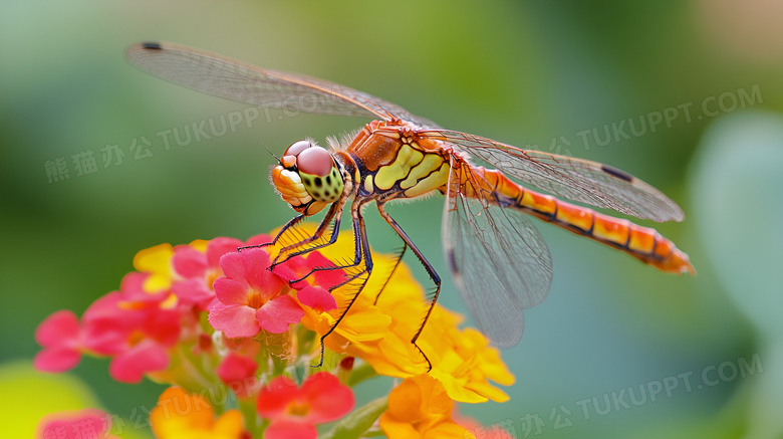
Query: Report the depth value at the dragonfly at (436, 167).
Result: Depth: 8.3 cm.
